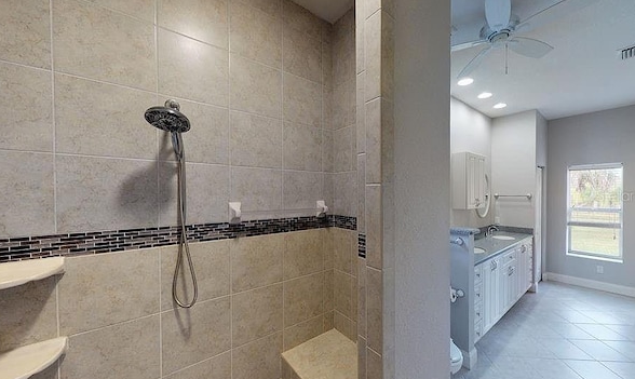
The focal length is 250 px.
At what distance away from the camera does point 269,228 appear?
157cm

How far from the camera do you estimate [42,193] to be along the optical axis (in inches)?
38.8

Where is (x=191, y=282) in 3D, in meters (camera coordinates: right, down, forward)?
(-0.65, 0.48, 1.29)

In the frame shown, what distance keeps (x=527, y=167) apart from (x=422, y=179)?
4.06 m

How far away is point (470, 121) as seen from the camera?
375 cm

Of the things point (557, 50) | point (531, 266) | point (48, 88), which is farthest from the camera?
point (531, 266)

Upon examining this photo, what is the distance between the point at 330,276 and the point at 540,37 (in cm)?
262

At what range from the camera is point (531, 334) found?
2794 mm

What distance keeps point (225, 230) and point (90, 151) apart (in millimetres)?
678

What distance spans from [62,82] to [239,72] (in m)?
0.77

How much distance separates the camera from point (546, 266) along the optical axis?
4486 millimetres

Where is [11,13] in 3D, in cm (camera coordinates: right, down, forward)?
(-113, -65, 95)

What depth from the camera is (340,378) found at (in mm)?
1398

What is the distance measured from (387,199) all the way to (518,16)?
1.98m

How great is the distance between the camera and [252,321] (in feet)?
4.84

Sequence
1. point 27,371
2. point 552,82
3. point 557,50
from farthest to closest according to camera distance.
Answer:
point 552,82 > point 557,50 > point 27,371

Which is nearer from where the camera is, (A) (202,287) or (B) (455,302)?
(A) (202,287)

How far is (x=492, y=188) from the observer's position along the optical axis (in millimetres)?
4288

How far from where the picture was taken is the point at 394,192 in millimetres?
899

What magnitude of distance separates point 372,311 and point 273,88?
138 cm

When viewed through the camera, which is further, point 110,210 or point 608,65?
point 608,65

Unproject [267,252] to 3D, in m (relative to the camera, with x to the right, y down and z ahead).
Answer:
(-0.31, 0.39, 1.55)

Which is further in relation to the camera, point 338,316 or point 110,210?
point 338,316
